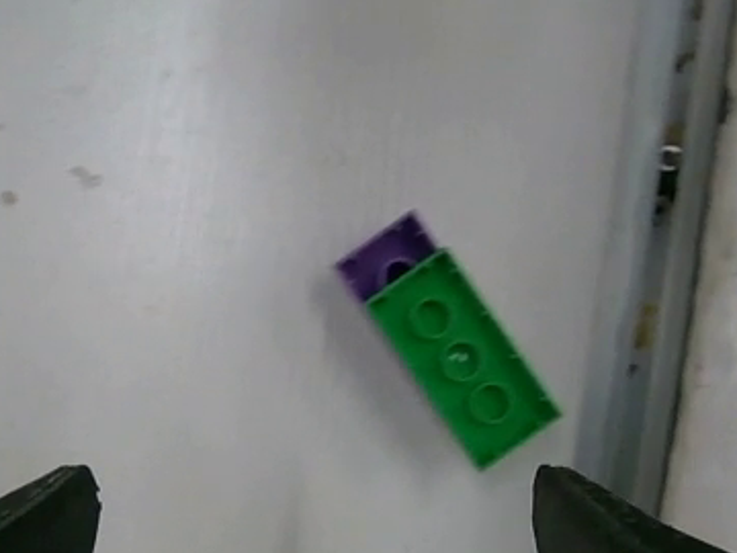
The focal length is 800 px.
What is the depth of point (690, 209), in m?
0.28
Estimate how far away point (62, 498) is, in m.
0.14
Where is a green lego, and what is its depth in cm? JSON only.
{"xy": [463, 359], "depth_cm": 24.9}
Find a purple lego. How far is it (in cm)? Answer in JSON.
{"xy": [404, 242], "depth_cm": 25.6}
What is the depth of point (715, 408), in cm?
27.5
